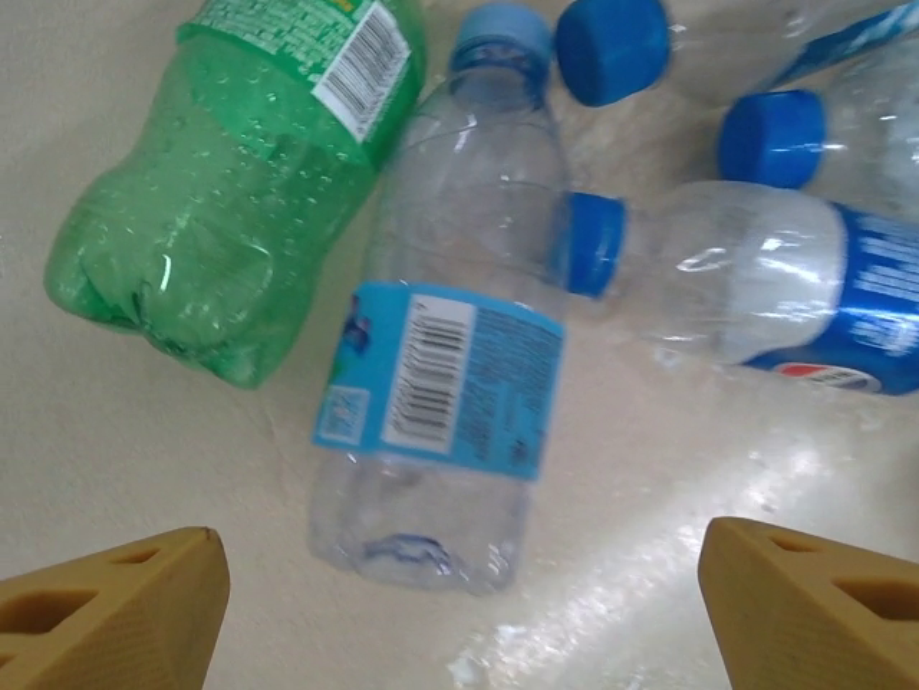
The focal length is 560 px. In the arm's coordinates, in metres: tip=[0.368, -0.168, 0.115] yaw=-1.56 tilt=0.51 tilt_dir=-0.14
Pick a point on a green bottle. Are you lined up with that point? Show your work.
Green bottle: pixel (193, 247)
Going straight down, the gripper lands at: (448, 508)
Error right in the image ~ -0.057 m
Error up in the image ~ 0.057 m
Image right, in the arm's axes = (cos(yaw), sin(yaw)) = (cos(-1.56), sin(-1.56)) = (0.011, -1.000)
Image up, in the arm's axes = (-sin(yaw), cos(yaw)) = (1.000, 0.011)
Move = error right * image right + error up * image up = -0.057 * (0.011, -1.000) + 0.057 * (1.000, 0.011) = (0.056, 0.058) m
Goal = tip + move = (0.368, -0.168) + (0.056, 0.058) = (0.424, -0.110) m
Distance to move = sqrt(0.056**2 + 0.058**2) = 0.081 m
Lined up (within 0.02 m)? 0.081 >= 0.02, so no
